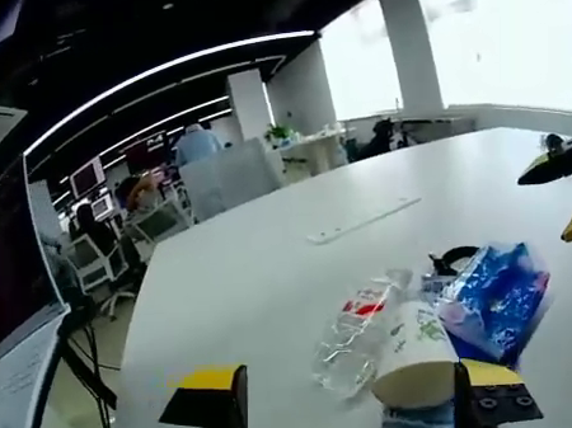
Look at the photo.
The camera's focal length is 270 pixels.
hey which is further back, pixel (398, 111) or pixel (549, 354) pixel (398, 111)
When you look at this photo, can you tell me which of the two, pixel (261, 400) or pixel (204, 114), is positioned farther away from the camera that took it? pixel (204, 114)
Depth to pixel (249, 155), please. Measure in metres. Digits only. 1.32
Now find how far pixel (150, 160) is from pixel (261, 400). Measure in metres. Digits only. 3.38
camera to pixel (150, 160) distance pls
Measure in metres. Digits only. 3.03
Depth to pixel (230, 62), please. Measure in metres. Digits only. 4.68
How long would a straight line from pixel (549, 354) to pixel (249, 155) be? Measure in metres. Digits only. 1.33
Pixel (204, 114) and pixel (230, 62): distance? Measure in metres. Digits only. 1.46
